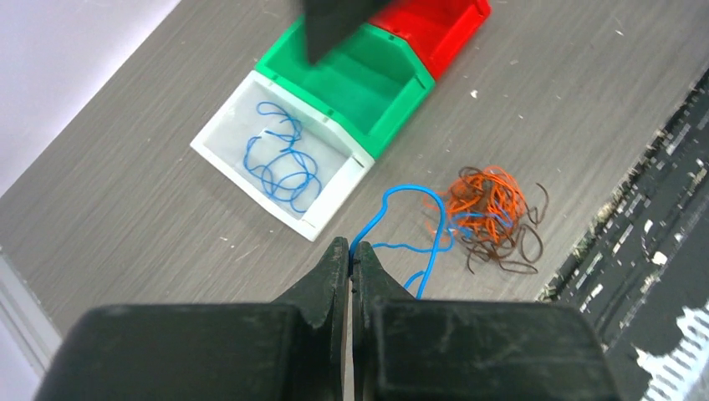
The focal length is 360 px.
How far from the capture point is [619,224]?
37.6 cm

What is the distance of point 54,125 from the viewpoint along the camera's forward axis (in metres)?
0.589

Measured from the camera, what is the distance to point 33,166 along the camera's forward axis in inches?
22.95

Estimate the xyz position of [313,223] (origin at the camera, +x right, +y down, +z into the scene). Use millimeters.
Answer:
(-46, 23, 409)

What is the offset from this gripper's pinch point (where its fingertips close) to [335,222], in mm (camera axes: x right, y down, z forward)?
(-20, 7, 295)

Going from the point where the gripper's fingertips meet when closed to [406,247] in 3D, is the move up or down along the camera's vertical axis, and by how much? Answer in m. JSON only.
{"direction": "down", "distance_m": 0.034}

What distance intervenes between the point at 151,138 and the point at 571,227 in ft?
1.894

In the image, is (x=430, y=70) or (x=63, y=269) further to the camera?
(x=63, y=269)

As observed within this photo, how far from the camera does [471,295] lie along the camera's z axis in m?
0.389

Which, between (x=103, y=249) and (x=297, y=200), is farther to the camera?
(x=103, y=249)

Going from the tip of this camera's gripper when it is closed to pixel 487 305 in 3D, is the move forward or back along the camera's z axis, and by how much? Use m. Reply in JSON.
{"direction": "back", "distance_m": 0.115}

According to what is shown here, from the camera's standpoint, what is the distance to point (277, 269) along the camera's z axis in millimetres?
444

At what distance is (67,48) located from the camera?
54.6cm

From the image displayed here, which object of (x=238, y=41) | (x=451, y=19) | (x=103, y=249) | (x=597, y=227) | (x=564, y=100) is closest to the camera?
(x=597, y=227)

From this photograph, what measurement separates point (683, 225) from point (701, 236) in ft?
0.055

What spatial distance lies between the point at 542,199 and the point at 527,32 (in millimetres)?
221

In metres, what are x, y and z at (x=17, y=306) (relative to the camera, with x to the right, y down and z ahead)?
(-0.493, 0.151, 0.522)

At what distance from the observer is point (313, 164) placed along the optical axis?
46.9 centimetres

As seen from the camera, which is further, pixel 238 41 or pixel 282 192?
pixel 238 41

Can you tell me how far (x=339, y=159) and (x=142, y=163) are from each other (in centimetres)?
30.5

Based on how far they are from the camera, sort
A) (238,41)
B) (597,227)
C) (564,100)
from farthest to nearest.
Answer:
(238,41), (564,100), (597,227)

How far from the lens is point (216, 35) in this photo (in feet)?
1.876

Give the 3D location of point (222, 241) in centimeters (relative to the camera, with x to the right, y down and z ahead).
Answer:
(-17.1, 5.1, 47.0)

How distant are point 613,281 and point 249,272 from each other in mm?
404

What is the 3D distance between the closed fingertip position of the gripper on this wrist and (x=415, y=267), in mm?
276

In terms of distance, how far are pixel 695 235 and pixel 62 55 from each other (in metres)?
0.849

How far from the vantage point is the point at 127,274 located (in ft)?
1.601
